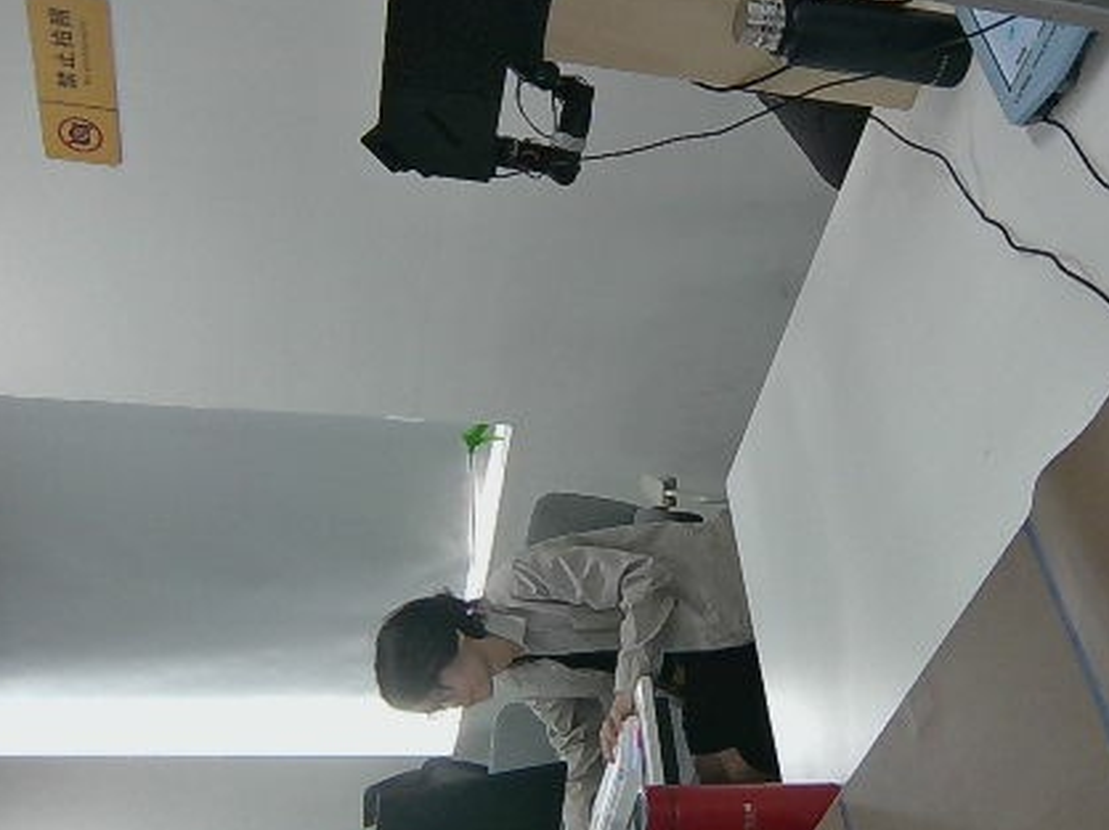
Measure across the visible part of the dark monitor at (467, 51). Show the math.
Actual size: about 14.3 cm
Endpoints: (386, 40), (536, 61)
Size in pixels = sqrt((536 - 386)^2 + (61 - 40)^2) = 151 px
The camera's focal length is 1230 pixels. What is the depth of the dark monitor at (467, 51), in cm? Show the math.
Distance = focal length * actual size / size in pixels = 1230 * 14.3 / 151 = 116.5 cm
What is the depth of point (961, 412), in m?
1.15
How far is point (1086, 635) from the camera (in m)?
0.76
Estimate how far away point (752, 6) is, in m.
1.15
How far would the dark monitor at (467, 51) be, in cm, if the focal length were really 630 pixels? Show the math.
Distance = focal length * actual size / size in pixels = 630 * 14.3 / 151 = 59.7 cm
